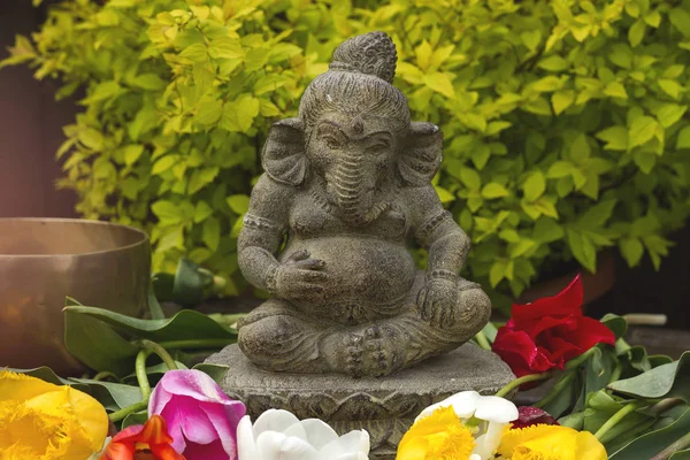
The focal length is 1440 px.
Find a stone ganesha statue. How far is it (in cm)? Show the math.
Location: (352, 232)
Endpoints: (352, 39), (355, 374)
Apparent span = sqrt((355 - 352)**2 + (374 - 39)**2) = 335 px
True span ~ 23.1 cm
Depth = focal length * true span / apparent span = 1440 * 23.1 / 335 = 99.3 cm
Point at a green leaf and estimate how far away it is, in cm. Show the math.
Location: (159, 327)
Endpoints: (64, 311), (235, 334)
Apparent span = sqrt((235 - 64)**2 + (334 - 311)**2) = 173 px
True span ~ 12.5 cm
Depth = focal length * true span / apparent span = 1440 * 12.5 / 173 = 104.0 cm
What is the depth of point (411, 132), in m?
1.011
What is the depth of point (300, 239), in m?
1.013
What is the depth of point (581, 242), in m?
1.334
